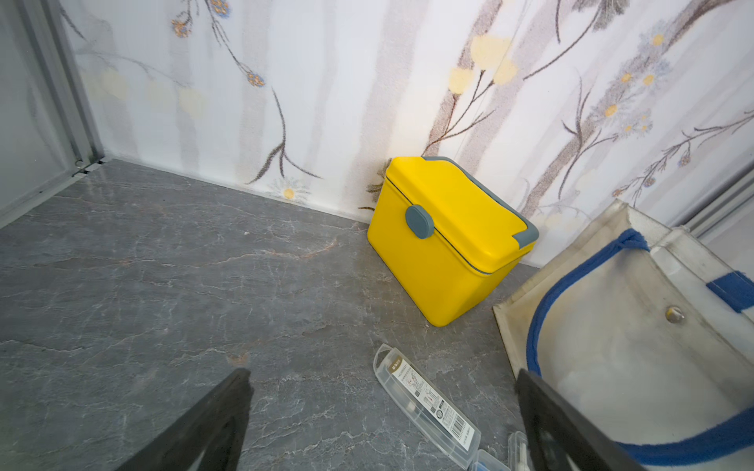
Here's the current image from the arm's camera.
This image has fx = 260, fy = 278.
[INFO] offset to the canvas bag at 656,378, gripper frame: 22.5 cm to the right, 11.1 cm down and 8.0 cm forward
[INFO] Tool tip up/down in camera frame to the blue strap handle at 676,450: Down
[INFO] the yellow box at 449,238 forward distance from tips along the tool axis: 22.4 cm
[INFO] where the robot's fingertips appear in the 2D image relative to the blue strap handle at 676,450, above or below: Above
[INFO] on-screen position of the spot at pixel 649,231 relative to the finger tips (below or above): Above
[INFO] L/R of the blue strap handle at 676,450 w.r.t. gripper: Right
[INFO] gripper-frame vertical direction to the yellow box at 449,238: Down
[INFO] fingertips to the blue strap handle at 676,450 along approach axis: 4.0 cm
